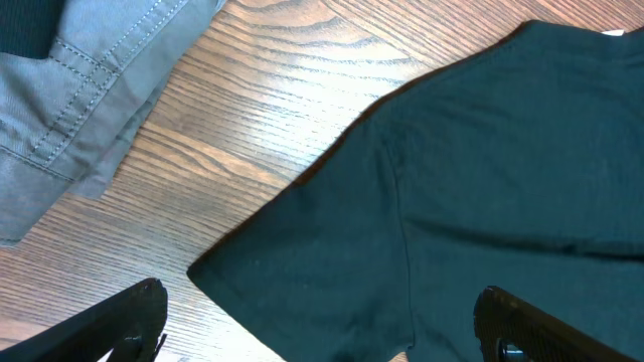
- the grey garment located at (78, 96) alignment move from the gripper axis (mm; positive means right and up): (-119, +40)
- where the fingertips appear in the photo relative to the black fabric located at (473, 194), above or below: below
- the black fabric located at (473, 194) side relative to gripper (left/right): right
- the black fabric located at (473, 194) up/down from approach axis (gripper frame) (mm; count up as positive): -64
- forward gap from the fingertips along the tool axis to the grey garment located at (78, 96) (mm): 90
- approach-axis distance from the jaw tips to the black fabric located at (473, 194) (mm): 182
